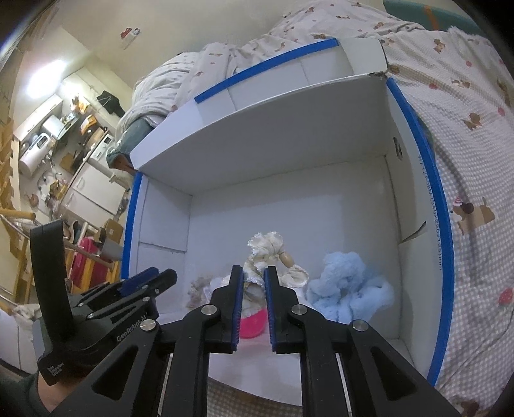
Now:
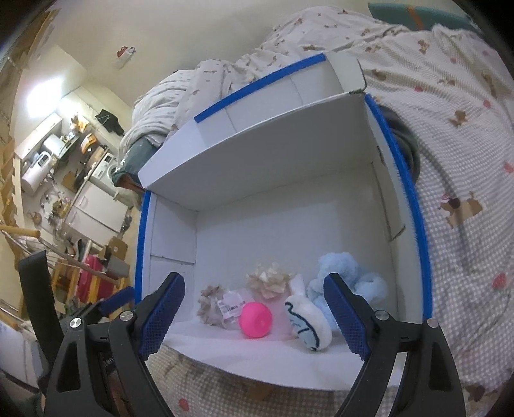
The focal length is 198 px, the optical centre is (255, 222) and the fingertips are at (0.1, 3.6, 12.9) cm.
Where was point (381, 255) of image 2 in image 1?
[389, 258]
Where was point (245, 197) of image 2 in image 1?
[243, 182]
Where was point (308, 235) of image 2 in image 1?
[310, 229]
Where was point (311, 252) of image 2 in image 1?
[311, 248]
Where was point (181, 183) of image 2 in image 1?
[174, 164]
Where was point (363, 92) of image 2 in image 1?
[385, 75]
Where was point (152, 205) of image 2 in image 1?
[143, 188]
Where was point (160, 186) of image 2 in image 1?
[152, 167]
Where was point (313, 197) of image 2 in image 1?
[318, 187]
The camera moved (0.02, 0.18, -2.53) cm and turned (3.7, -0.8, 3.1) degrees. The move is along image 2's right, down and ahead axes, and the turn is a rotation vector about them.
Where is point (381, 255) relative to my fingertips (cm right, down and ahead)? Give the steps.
Match in image 1: (389, 258)
Lens distortion: too large to triangulate
Depth ≈ 19.1 cm
Right of the camera ≈ 14.4 cm
Down from the camera ≈ 3.8 cm
From the fingertips = (right, down, depth) - fingertips = (14.4, 3.8, 19.1) - (0.1, 3.6, 12.9) = (14.3, 0.2, 6.2) cm
Would closing now pinch that exact spot? no
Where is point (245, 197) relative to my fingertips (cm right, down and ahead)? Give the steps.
Match in image 1: (243, 182)
Lens distortion: small
Without the rotation = (243, 182) rotated by (-3.7, 0.8, -3.1) degrees = (244, 196)
Disparity in x = 244 - 245 = -1 px, too small to triangulate
Depth ≈ 32.4 cm
Right of the camera = (x - centre x) × depth / focal length = (245 - 255) × 32.4 / 198 = -1.6 cm
Down from the camera = (y - centre y) × depth / focal length = (197 - 222) × 32.4 / 198 = -4.1 cm
From the fingertips = (right, down, depth) - fingertips = (-1.6, -4.1, 32.4) - (0.1, 3.6, 12.9) = (-1.7, -7.7, 19.5) cm
Would closing now pinch that exact spot? no
